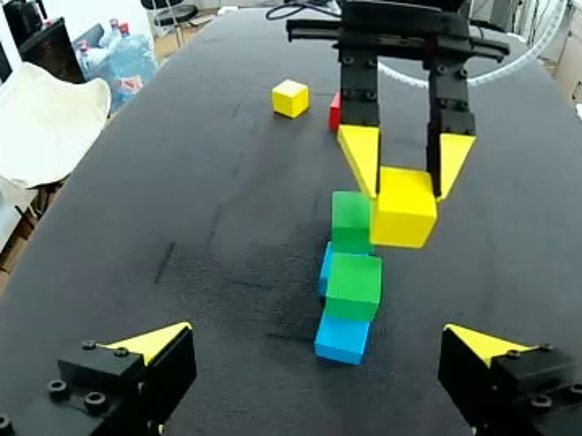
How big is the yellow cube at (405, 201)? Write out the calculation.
Actual size ≈ 4.1 cm
Edges: (401, 245), (409, 170)
Apparent size = √((409 - 401)² + (245 - 170)²) = 75 px
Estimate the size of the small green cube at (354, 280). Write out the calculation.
Actual size ≈ 3.9 cm
Edges: (350, 320), (358, 256)
Apparent size = √((358 - 350)² + (320 - 256)²) = 64 px
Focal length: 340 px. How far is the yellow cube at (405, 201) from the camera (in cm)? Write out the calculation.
Depth = focal length · actual size / apparent size = 340 · 4.1 / 75 = 18.6 cm
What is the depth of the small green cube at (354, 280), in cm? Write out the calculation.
Depth = focal length · actual size / apparent size = 340 · 3.9 / 64 = 20.7 cm
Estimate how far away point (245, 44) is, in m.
0.54
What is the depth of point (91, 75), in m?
1.54
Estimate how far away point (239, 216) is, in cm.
29.8
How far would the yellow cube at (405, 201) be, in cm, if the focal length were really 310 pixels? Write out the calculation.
Depth = focal length · actual size / apparent size = 310 · 4.1 / 75 = 16.9 cm
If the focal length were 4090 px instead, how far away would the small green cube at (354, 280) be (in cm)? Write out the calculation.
Depth = focal length · actual size / apparent size = 4090 · 3.9 / 64 = 249.2 cm
